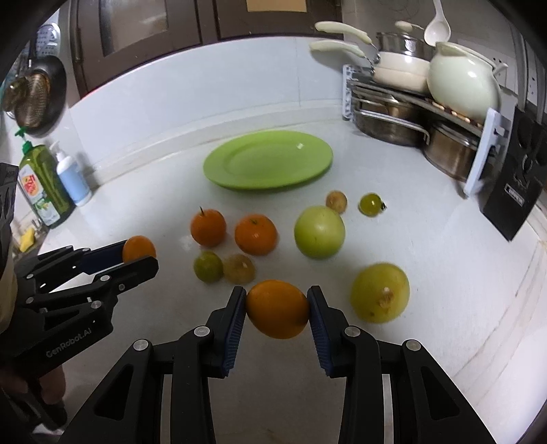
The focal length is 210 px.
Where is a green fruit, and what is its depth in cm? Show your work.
Position in the image: (320, 230)
Endpoints: (319, 206), (319, 258)
Apparent span = 258 - 206 = 52 px
Actual span ≈ 4.8 cm
Depth = focal length · actual span / apparent span = 210 · 4.8 / 52 = 19.4 cm
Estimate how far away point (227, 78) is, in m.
0.375
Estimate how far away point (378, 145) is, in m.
0.384
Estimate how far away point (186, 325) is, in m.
0.164
